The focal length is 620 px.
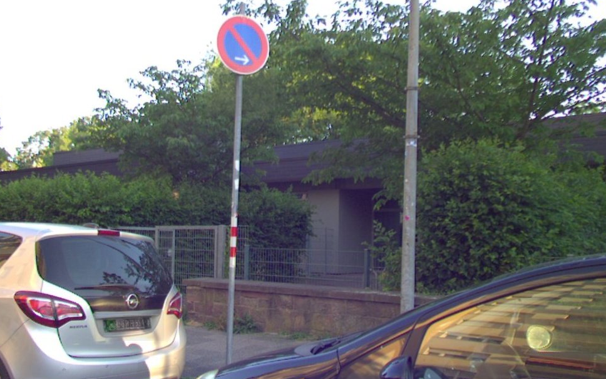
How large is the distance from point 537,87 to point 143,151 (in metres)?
9.24

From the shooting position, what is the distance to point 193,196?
46.5ft

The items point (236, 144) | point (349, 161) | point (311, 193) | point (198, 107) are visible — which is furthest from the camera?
point (311, 193)

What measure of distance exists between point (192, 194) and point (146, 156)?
7.09 ft

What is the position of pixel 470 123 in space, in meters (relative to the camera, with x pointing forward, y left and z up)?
(10.90, -2.76, 1.06)

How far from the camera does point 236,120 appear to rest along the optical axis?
51.3 ft

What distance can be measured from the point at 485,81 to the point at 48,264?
7334 mm

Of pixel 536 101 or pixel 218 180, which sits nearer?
pixel 536 101

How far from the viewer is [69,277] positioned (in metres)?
4.39

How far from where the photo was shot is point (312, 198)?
20.9 meters

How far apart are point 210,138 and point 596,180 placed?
8.77 meters

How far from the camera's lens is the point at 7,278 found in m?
4.34

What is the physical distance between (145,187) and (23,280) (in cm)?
882

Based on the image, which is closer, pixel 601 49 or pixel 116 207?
pixel 601 49

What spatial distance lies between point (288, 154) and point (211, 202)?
16.9 metres

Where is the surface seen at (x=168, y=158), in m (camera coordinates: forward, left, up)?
(15.05, 3.31, 0.73)

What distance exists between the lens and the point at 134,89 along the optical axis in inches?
608

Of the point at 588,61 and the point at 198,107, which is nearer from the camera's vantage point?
the point at 588,61

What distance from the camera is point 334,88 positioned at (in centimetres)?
1125

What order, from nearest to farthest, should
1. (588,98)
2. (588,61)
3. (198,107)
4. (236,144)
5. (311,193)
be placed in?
(588,61), (588,98), (236,144), (198,107), (311,193)

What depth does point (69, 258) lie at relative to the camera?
14.5 ft

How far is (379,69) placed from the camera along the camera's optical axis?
991 cm

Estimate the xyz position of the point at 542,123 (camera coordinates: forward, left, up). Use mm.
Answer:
(10488, -3768, 1007)
